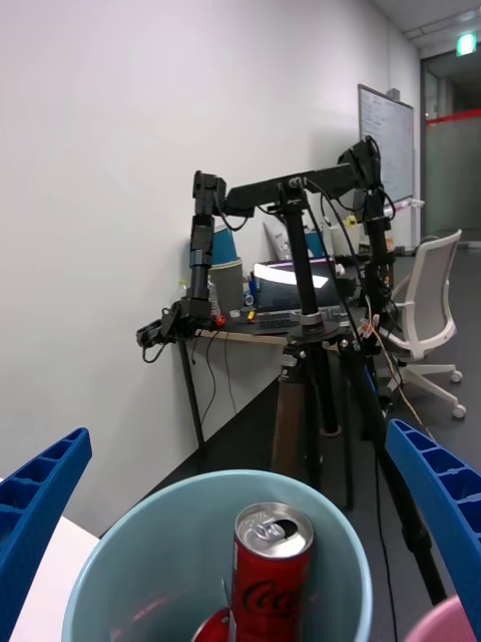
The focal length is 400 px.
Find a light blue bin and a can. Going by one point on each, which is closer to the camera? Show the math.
Light blue bin: at (169, 563), depth: about 27.9 cm
Can: at (273, 554), depth: about 23.8 cm
Comparison: 23.8 < 27.9
Answer: can
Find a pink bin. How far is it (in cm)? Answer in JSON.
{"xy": [450, 620], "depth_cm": 18.0}
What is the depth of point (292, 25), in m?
2.570
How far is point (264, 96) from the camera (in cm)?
233.9
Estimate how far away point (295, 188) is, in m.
0.657
